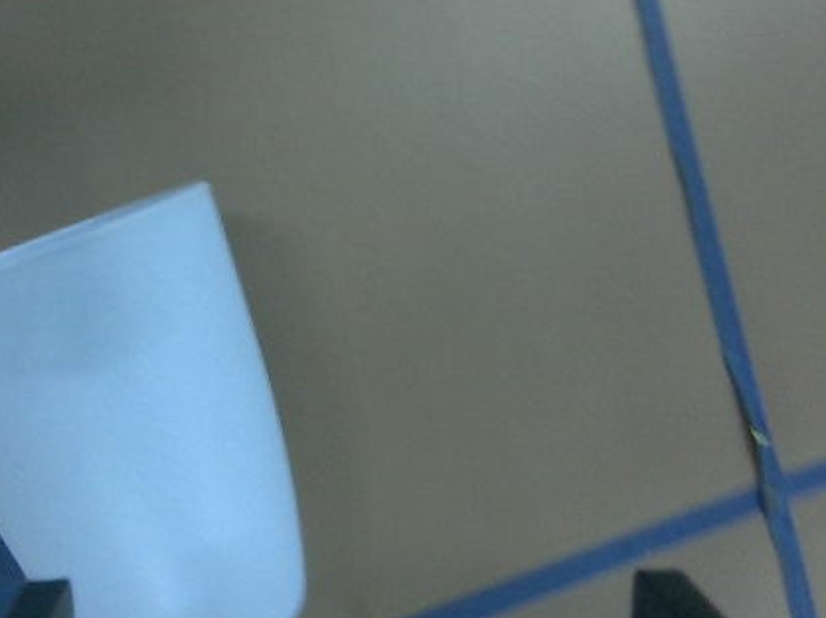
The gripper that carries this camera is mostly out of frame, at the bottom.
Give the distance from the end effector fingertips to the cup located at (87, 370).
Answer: Roughly 7 centimeters.
